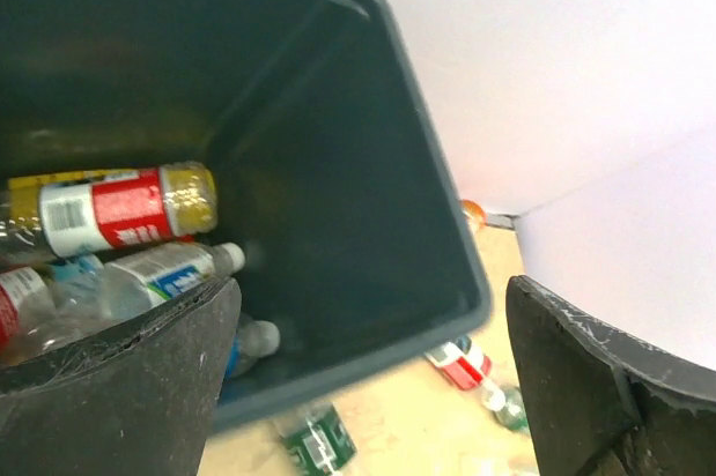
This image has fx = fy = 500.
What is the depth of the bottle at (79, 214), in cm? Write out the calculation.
Real size ≈ 6.1 cm
Edges: (76, 181), (84, 253)
Size in pixels = √((84 − 76)² + (253 − 181)²) = 72 px
Depth = focal length × real size / size in pixels = 500 × 6.1 / 72 = 42.4 cm
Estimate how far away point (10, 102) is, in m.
0.356
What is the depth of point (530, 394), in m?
0.122
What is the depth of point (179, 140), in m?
0.481
